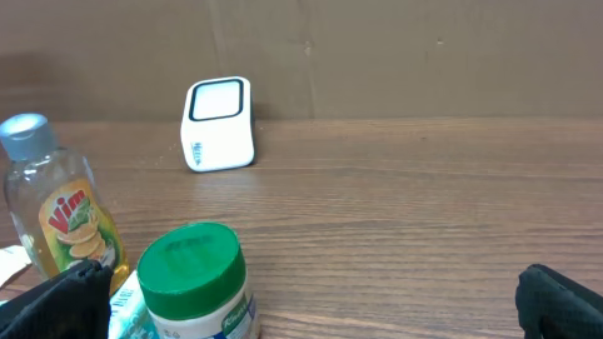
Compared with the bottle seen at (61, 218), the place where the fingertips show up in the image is lower.
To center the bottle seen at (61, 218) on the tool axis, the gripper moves 8 inches to the left and 4 inches down.
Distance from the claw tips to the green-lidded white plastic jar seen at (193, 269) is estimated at 7 inches.
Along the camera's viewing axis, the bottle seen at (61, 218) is 12 inches out.
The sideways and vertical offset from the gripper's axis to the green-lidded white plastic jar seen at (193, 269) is 3 inches to the left and 4 inches down.
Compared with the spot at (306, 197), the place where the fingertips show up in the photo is lower.
